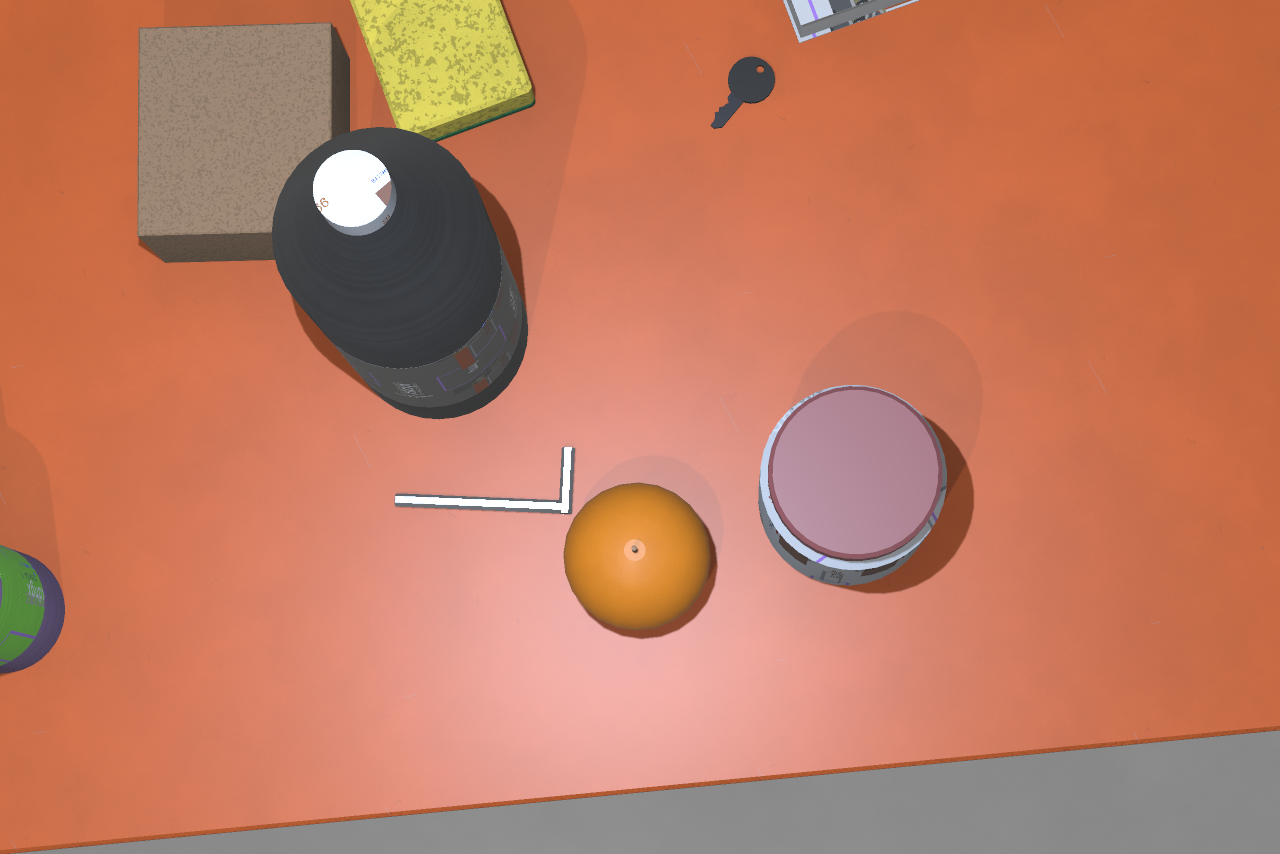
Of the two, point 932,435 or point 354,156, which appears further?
point 932,435

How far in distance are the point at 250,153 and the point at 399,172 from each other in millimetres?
242

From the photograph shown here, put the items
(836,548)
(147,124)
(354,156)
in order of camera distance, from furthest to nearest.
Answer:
(147,124) > (836,548) > (354,156)

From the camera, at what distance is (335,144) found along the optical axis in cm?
109.7

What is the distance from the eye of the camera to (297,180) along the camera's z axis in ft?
3.585

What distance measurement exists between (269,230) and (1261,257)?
48.3 cm

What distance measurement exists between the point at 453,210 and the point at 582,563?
0.237m

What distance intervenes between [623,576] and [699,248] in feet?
0.599

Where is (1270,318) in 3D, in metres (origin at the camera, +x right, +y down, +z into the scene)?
(0.308, -0.053, 1.321)

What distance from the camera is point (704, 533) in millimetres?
1274

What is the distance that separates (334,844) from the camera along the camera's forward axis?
2.040 metres

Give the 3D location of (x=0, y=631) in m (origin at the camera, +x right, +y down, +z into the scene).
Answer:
(-0.289, 0.092, 1.220)

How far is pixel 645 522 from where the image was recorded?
1.254 meters

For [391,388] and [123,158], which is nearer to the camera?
[391,388]

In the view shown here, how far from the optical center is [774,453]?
3.961ft

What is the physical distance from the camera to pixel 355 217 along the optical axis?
1.024 meters

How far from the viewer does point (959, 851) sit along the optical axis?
2.024 meters

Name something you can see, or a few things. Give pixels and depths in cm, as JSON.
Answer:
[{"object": "hex key", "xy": [502, 502], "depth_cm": 131.5}, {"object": "bottle", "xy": [402, 270], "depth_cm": 106.7}]
